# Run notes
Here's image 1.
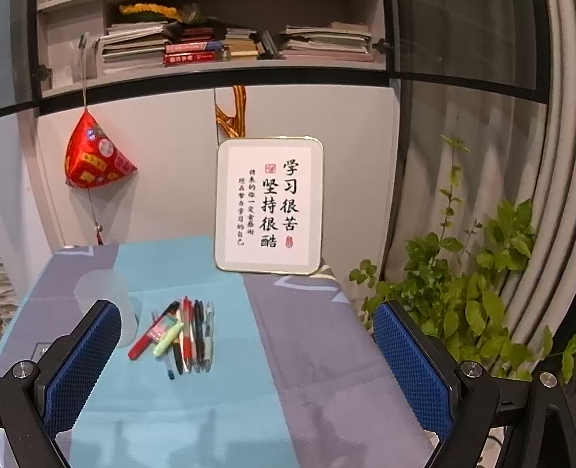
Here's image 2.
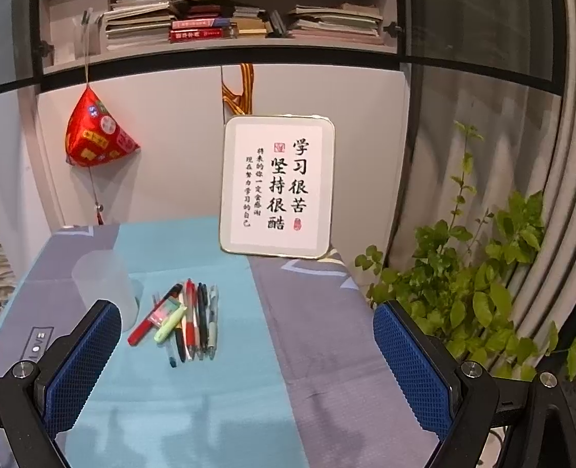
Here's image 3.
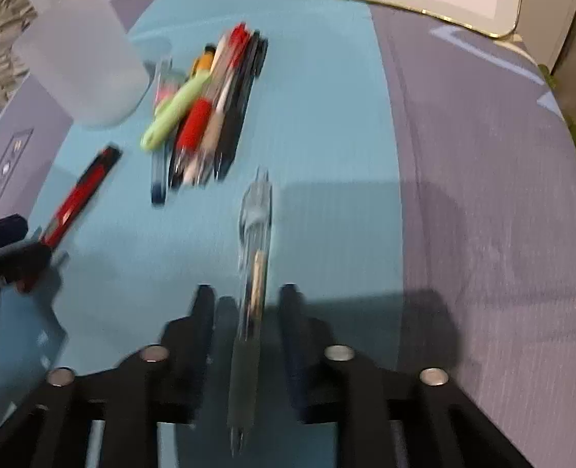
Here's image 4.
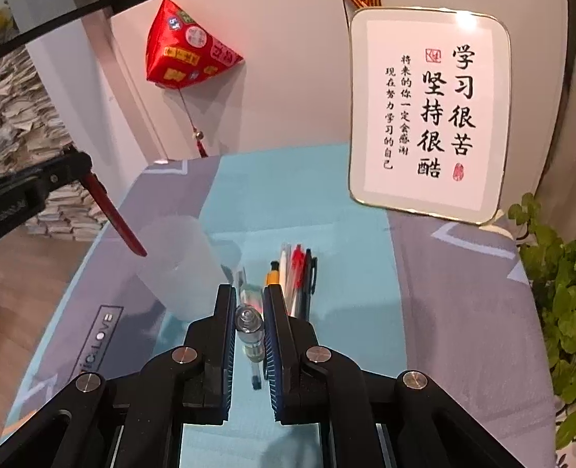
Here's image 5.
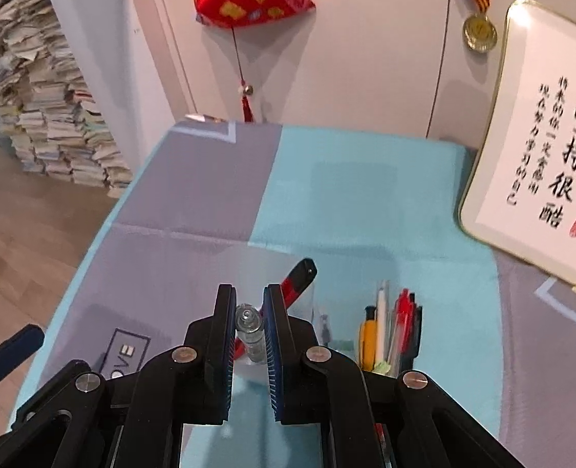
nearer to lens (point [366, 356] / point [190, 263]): Point [366, 356].
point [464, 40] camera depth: 40.6 centimetres.
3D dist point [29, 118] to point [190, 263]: 120.6 centimetres.
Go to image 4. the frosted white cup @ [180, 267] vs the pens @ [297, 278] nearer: The frosted white cup.
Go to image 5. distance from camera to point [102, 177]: 105.8 centimetres.
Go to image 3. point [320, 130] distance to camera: 17.7 centimetres.
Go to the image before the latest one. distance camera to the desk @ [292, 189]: 44.0 centimetres.
